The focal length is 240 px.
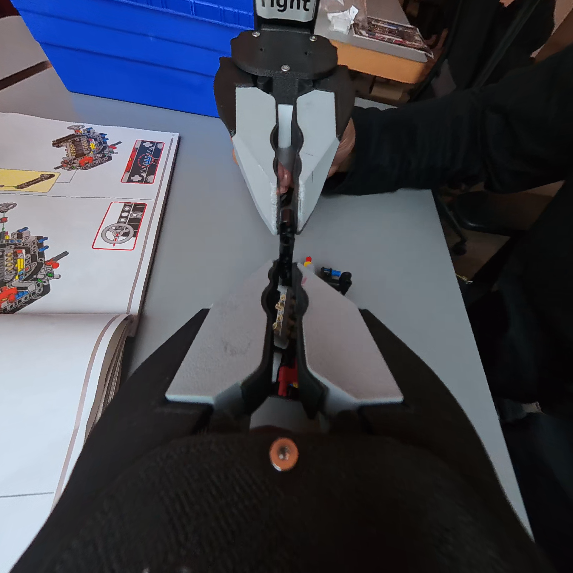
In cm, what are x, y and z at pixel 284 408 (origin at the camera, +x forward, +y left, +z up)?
(16.1, 0.1, -8.1)

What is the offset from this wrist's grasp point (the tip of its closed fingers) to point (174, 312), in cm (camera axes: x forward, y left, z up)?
(3.2, 8.6, -3.5)

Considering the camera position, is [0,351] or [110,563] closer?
[110,563]

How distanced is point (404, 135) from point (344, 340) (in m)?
0.297

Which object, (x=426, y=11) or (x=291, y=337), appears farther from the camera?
(x=426, y=11)

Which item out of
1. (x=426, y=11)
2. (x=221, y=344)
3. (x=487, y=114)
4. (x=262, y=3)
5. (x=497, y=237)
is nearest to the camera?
(x=221, y=344)

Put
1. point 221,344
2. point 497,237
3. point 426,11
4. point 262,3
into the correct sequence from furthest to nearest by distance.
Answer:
point 426,11, point 497,237, point 262,3, point 221,344

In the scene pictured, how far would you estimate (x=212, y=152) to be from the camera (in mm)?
302

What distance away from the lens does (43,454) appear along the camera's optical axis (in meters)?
0.117

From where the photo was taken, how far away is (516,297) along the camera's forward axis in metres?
0.247

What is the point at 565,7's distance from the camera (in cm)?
261.2

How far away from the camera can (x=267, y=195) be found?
129 mm

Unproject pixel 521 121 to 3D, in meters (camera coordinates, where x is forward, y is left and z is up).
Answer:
(0.263, -0.257, 0.181)

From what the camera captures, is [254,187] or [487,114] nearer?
[254,187]

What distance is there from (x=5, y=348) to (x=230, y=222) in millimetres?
178

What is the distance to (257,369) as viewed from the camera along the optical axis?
2.82 inches

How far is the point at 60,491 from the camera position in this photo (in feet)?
0.371

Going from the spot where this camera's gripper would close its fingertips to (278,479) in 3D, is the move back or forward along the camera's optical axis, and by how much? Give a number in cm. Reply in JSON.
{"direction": "back", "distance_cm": 10.6}

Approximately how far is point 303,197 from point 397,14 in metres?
0.884

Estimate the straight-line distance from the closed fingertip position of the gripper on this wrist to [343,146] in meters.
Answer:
0.144

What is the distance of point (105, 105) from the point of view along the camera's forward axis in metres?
0.324

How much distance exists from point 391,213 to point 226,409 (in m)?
0.293

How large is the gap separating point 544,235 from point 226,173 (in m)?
0.333

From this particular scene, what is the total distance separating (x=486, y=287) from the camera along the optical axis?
1.187 feet

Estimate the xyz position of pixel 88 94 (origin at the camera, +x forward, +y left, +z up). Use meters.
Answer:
(0.331, 0.272, 0.264)

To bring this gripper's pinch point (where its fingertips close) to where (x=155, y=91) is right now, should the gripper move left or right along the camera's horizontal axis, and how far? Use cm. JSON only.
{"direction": "left", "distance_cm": 17.5}

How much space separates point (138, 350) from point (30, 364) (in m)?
0.051
